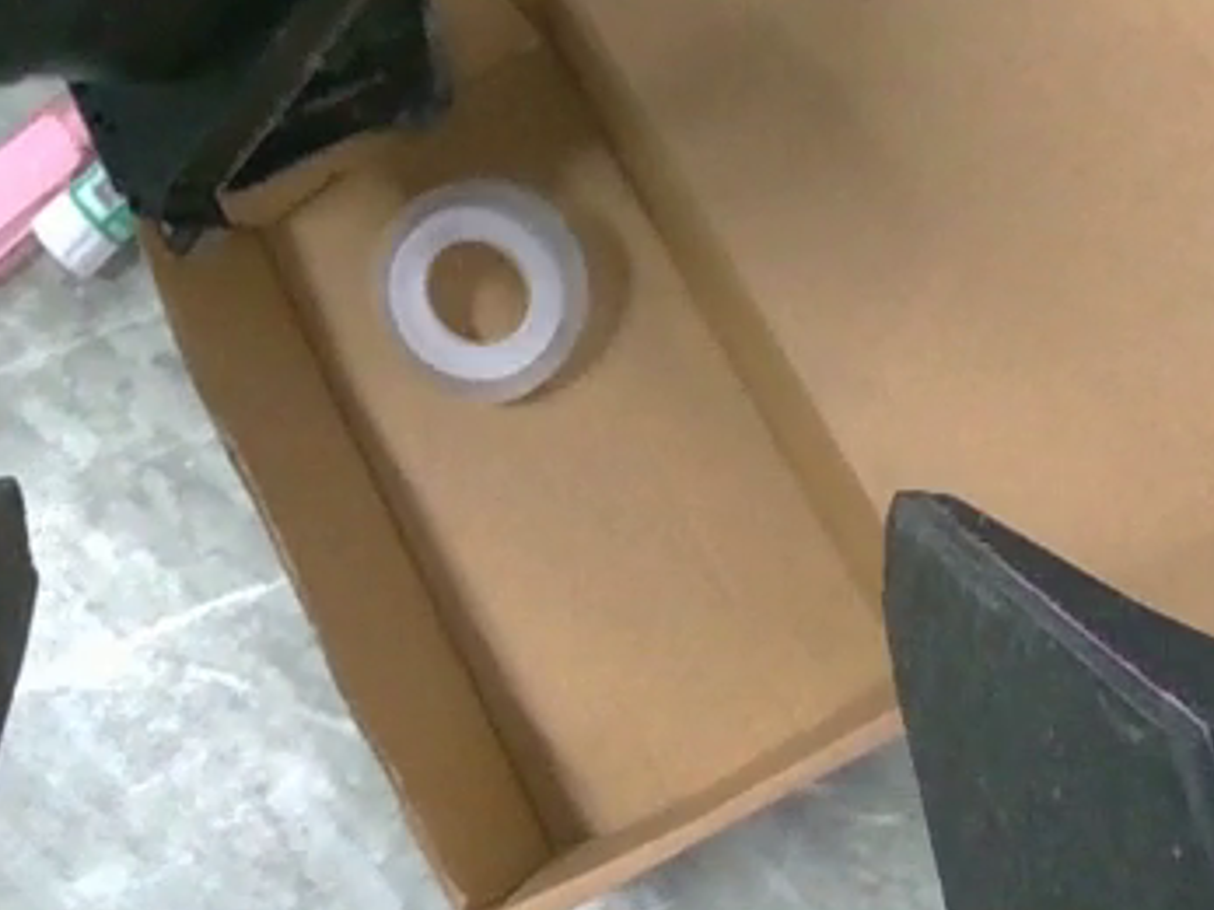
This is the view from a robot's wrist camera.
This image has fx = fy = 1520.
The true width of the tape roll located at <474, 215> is 5 cm.
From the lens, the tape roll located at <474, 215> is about 34 cm away.
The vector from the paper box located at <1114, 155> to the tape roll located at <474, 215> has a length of 14 cm.
